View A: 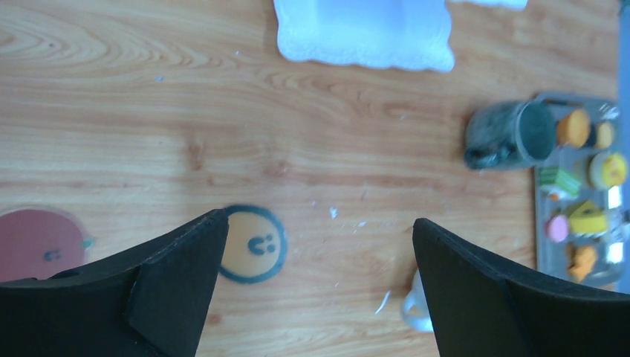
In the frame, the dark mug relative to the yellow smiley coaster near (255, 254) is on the right.
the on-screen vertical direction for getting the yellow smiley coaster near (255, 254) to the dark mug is up
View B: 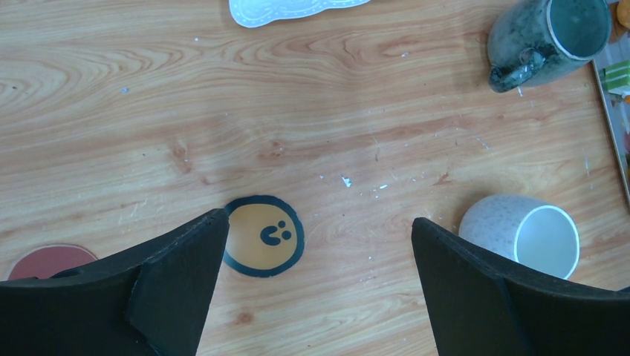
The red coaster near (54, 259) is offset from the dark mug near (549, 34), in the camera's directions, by 45.7 cm left, 21.1 cm down and 1.9 cm back.
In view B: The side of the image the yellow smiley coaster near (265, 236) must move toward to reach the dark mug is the right.
